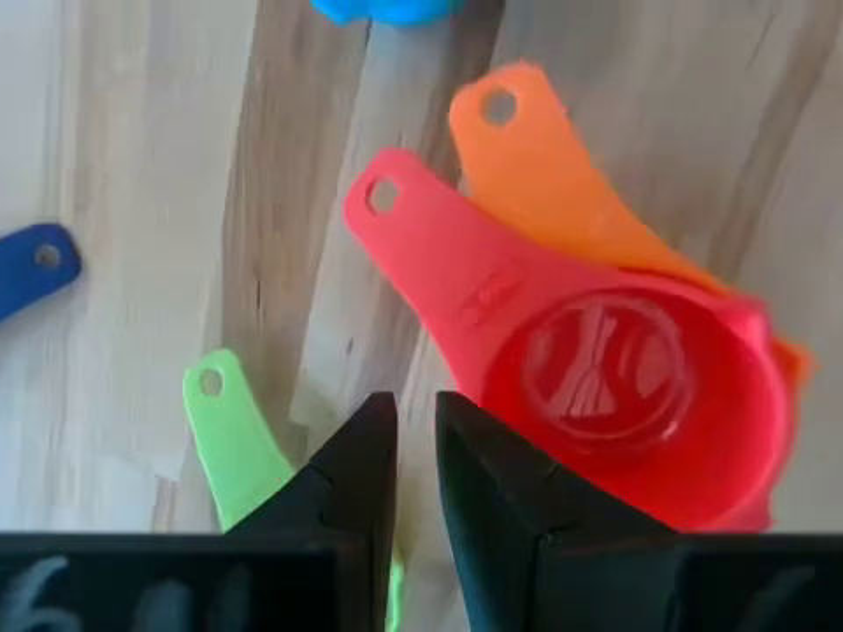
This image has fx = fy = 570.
Moving the gripper left: does that take it away from the green cup at pixel [234, 446]?
Answer: no
If the green cup at pixel [234, 446] were slid to the orange cup at pixel [550, 167], which way would it move in the image, down or up?
Answer: up
To put the orange cup at pixel [550, 167] where the green cup at pixel [234, 446] is, should it go right or left in the photo?
Answer: left
To align with the stationary gripper, must the red cup at pixel [629, 395] move right?
Answer: no
Assuming the red cup at pixel [629, 395] stays put, should the orange cup at pixel [550, 167] be carried down or up in the picture to reach it?
Answer: down
